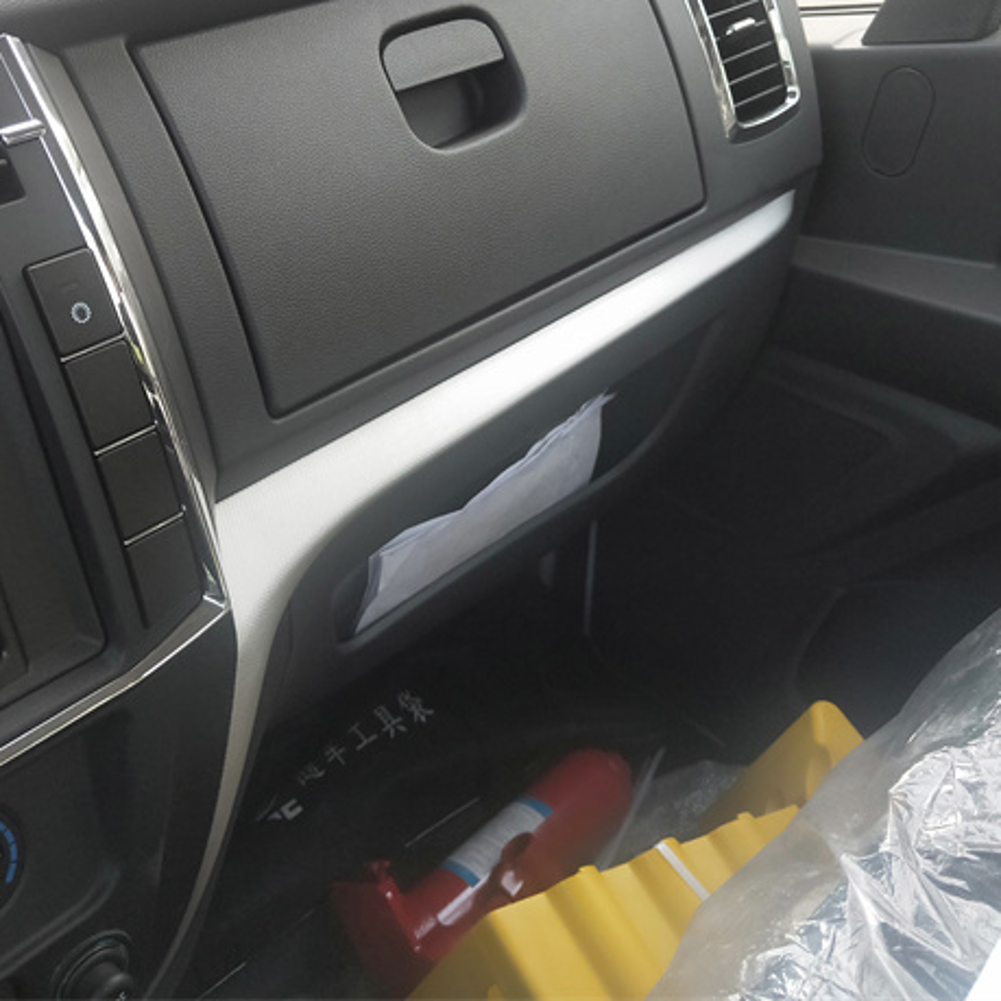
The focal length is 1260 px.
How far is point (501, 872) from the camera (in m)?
1.017
